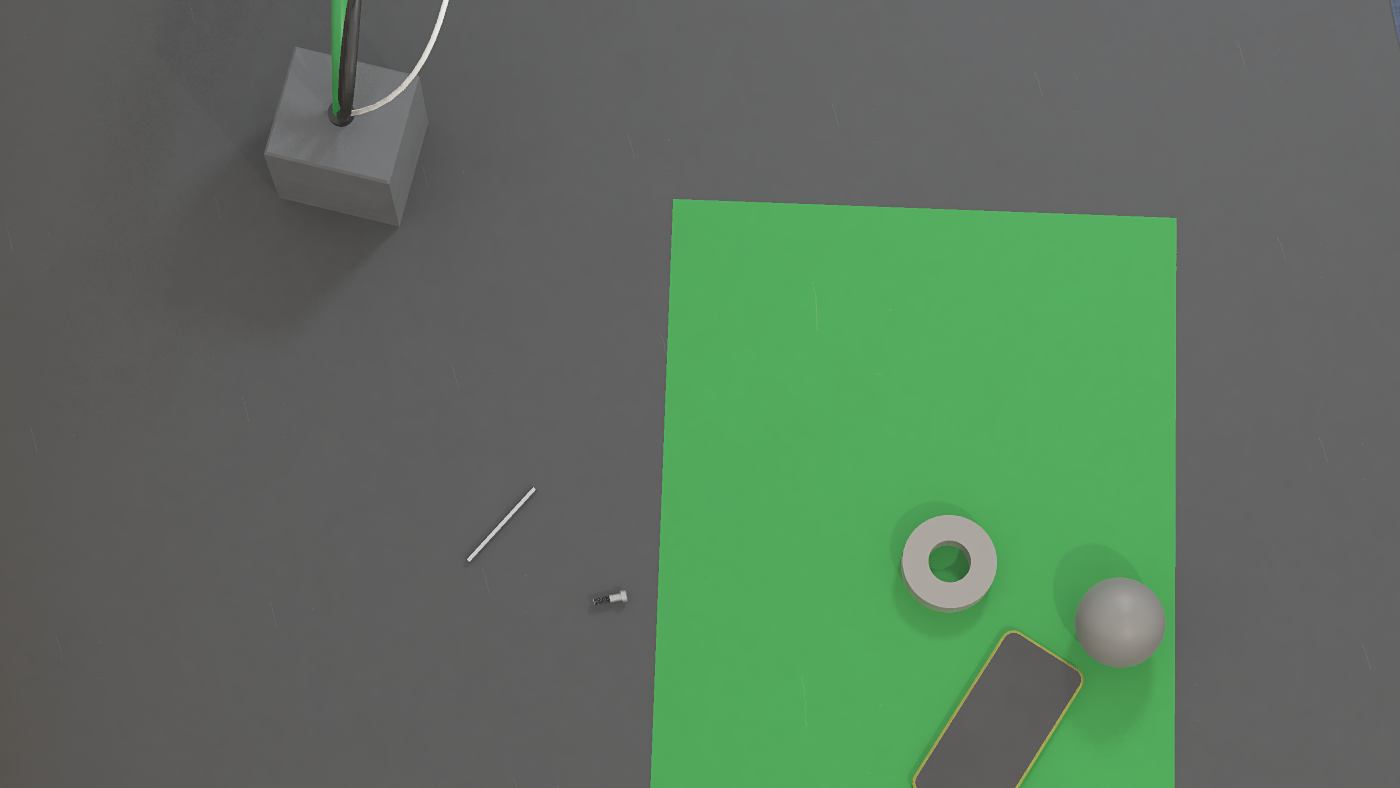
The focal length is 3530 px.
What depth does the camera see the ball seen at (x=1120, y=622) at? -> 257 cm
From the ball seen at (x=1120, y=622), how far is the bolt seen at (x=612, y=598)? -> 38 cm
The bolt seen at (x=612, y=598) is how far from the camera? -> 263 cm
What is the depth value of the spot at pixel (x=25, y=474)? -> 266 cm
